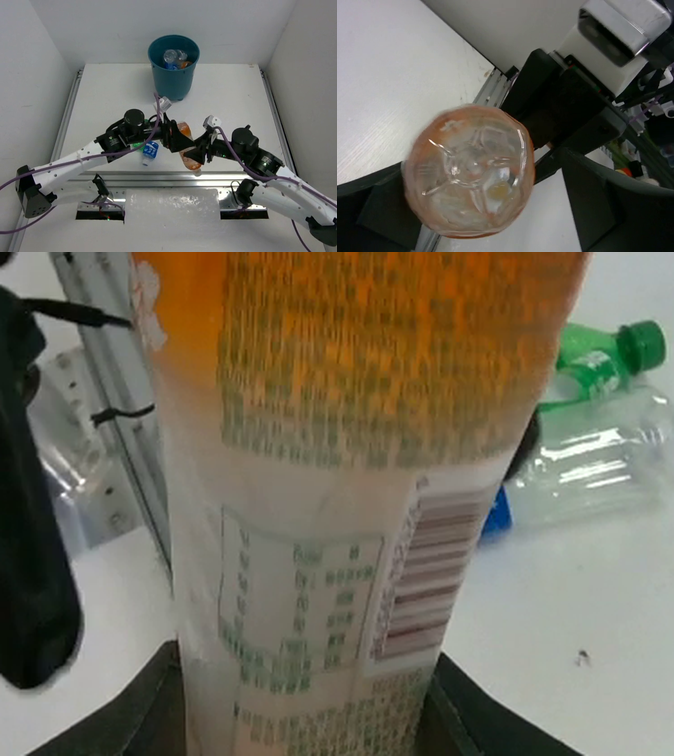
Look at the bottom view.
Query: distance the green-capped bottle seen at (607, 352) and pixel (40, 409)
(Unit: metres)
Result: 0.412 m.
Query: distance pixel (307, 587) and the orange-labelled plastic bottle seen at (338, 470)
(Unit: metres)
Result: 0.019 m.
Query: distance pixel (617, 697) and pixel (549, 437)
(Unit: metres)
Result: 0.147 m.
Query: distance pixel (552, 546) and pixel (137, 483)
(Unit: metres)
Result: 0.293 m.
